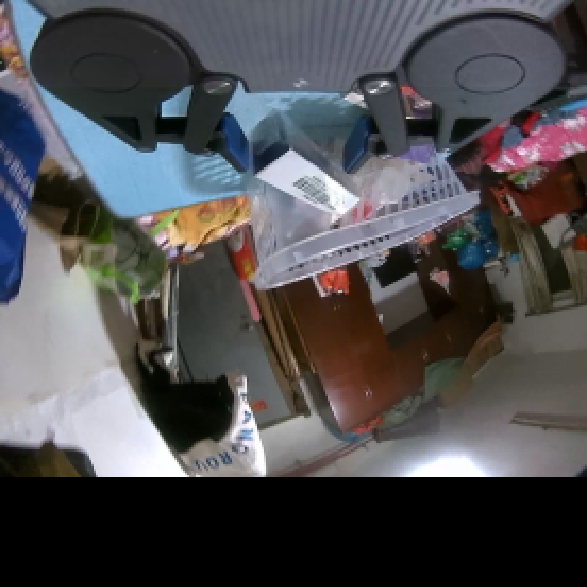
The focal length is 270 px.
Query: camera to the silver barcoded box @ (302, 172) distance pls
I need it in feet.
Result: 0.4
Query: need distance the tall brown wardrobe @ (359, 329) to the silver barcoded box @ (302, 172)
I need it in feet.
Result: 8.5
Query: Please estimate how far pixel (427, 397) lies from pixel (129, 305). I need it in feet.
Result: 9.8
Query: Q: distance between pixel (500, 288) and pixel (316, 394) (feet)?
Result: 9.9
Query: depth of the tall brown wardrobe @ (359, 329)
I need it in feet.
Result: 8.0
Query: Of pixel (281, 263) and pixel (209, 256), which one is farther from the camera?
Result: pixel (209, 256)
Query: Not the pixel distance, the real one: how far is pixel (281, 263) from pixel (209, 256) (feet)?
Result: 8.3
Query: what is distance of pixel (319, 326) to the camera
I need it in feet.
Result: 7.8
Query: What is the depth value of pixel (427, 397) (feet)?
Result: 7.8
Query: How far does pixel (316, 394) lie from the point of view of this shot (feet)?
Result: 7.9
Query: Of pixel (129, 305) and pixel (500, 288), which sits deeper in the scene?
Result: pixel (500, 288)
